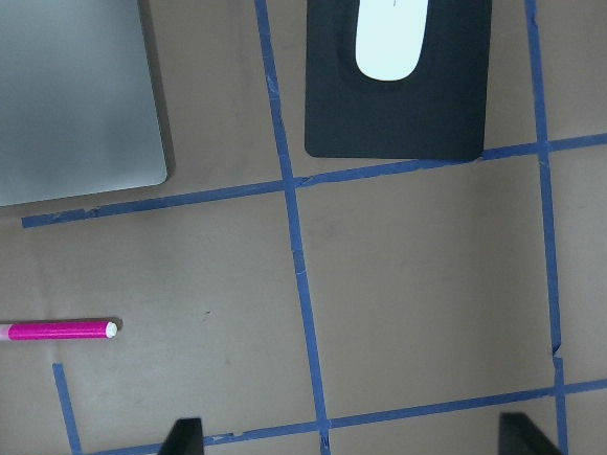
Please say whether the mouse seen at (391, 41) lies to the right of the robot's hand. Return a boolean. -> true
How far does the TCP still need to travel forward to reach the level of the mouse seen at (391, 41)? I need it in centimeters. -> 28.4 cm
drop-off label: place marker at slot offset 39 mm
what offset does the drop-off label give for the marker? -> 39 mm
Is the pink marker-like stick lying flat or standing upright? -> It's lying flat on the surface.
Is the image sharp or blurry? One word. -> Sharp
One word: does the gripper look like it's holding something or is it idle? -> Idle
